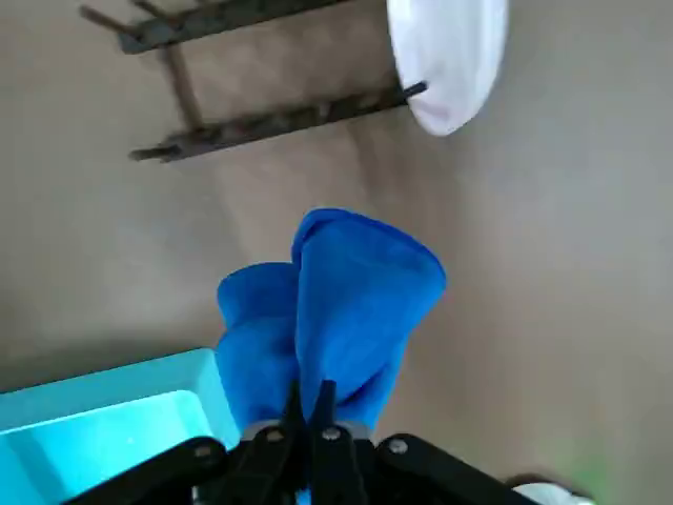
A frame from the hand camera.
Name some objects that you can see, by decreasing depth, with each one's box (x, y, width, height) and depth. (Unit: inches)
1. turquoise plastic bin: [0, 349, 240, 156], 21.0 in
2. dark metal rack: [80, 0, 347, 162], 15.1 in
3. white round object: [387, 0, 121, 136], 12.1 in

